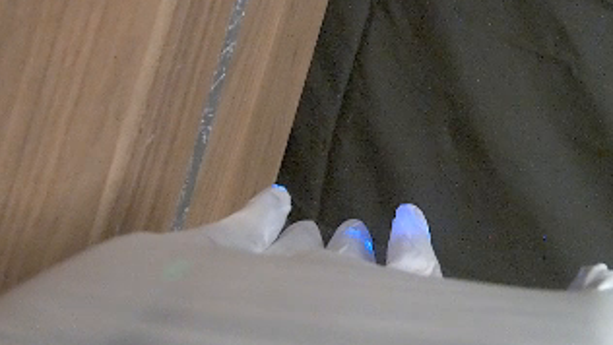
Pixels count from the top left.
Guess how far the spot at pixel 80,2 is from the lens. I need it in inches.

6.6

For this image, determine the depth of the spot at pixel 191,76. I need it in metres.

0.259

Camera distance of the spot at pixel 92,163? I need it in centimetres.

19.8

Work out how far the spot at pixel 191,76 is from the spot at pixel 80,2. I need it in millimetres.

93

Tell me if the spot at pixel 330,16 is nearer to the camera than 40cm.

Nope.

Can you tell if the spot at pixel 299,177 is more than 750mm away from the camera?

Nope.

